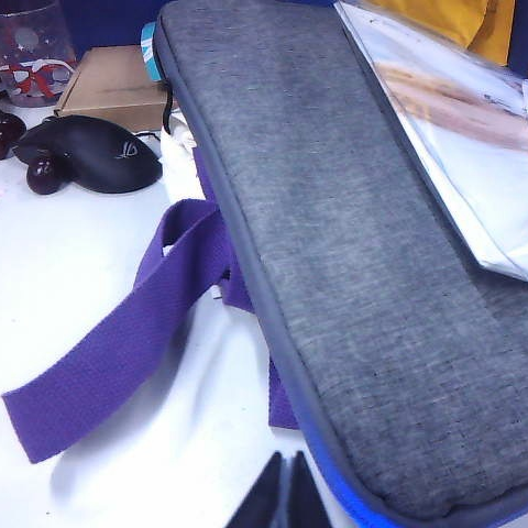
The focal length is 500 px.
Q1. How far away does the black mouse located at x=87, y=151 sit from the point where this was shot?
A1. 37.5 cm

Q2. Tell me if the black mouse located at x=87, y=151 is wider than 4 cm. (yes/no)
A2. yes

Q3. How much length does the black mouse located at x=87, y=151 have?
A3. 11.2 cm

